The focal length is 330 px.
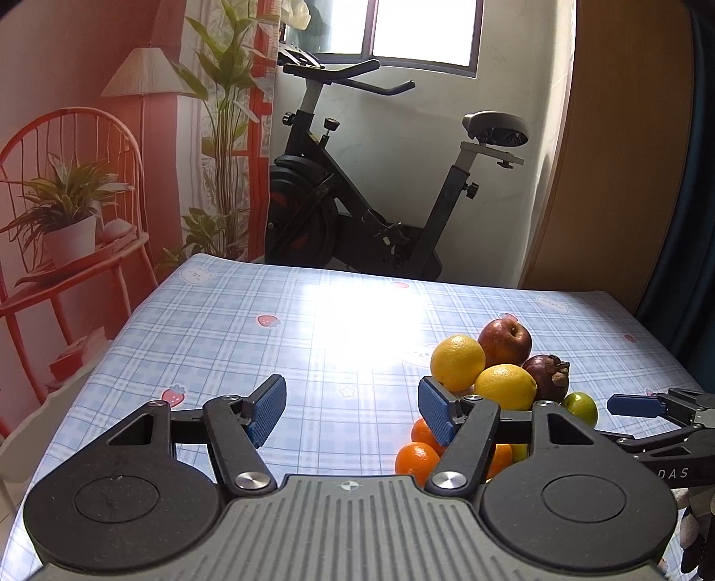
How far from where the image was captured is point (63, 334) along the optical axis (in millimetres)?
553

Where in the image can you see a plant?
[67,214]

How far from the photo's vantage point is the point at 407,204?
4.438 ft

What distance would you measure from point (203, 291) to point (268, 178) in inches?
30.07

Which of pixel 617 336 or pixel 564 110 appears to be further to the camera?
pixel 564 110

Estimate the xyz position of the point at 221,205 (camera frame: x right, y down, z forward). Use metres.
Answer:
(-0.392, -0.299, 0.939)

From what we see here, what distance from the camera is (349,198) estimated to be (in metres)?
1.12

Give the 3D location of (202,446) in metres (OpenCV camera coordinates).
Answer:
(-0.126, 0.122, 0.246)

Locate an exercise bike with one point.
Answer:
[357,201]

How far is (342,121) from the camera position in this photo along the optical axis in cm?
127.3

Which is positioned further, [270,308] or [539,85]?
[539,85]

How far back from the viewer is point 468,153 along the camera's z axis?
2.951 feet

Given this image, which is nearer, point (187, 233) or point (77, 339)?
point (77, 339)

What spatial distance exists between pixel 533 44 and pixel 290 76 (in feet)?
3.37

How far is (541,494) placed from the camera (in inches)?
1.98

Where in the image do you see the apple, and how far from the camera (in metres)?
(505, 342), 0.336 metres

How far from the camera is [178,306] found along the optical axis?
41.3 cm

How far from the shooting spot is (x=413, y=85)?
3.307ft

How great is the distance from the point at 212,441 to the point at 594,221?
77.8cm

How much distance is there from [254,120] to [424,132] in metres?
0.66
